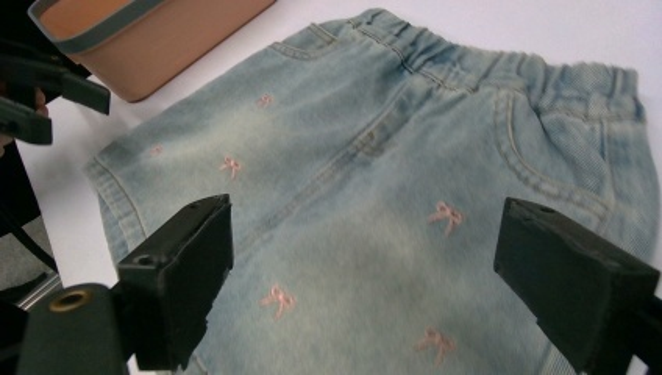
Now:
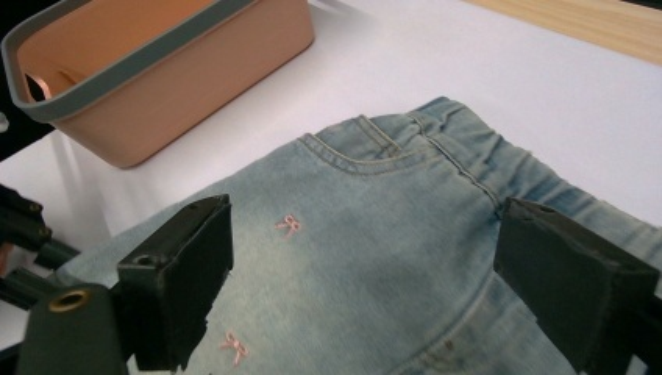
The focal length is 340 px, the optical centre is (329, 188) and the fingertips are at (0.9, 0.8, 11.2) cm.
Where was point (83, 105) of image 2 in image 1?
[99, 41]
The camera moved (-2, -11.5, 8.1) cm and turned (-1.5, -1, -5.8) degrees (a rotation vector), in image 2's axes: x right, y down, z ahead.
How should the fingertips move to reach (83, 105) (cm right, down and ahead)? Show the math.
Match in image 1: (99, 41)
Lens distortion: small
Corrected for the turn = (99, 41) rotated by (1.5, 1, 5.8) degrees = (121, 10)
Disparity in y = 10 − 105 = -95 px
Pixels from centre = 10 − 188 = -178 px
Depth = (focal length × move down − pixels from centre × move ahead) ÷ disparity = (340 × (-11.5) − (-178) × 8.1) ÷ (-95) = (-3910 − (-1441.8)) ÷ (-95) = -2468.2 ÷ (-95) = 26.0 cm
Right of the camera ≈ -19.1 cm
Down from the camera ≈ -6.5 cm
Offset = (right, down, depth) − fingertips = (-19.1, -6.5, 26.0) − (0.9, 0.8, 11.2) = (-20.0, -7.3, 14.8) cm
Would closing now pinch that exact spot? no
